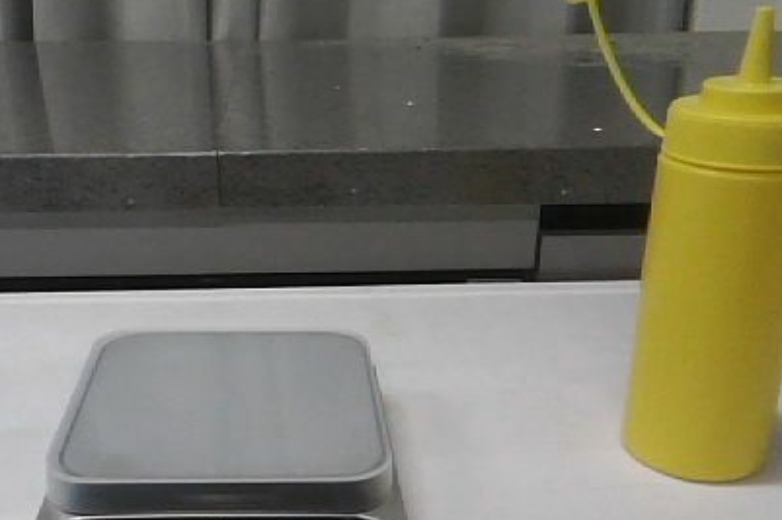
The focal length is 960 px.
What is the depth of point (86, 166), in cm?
62.4
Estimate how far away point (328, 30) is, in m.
1.223
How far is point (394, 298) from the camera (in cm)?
64.2
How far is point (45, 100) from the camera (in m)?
1.249
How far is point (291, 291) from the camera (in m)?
0.656
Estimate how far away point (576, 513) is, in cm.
41.3
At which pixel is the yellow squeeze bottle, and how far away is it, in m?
(730, 224), 0.389 m
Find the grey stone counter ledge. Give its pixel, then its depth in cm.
(381, 121), 129.1 cm
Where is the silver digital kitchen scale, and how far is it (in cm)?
(223, 493), 38.9 cm
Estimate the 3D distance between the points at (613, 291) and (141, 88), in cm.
78.7
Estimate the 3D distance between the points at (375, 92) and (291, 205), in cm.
69.2
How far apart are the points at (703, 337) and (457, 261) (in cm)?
27.3
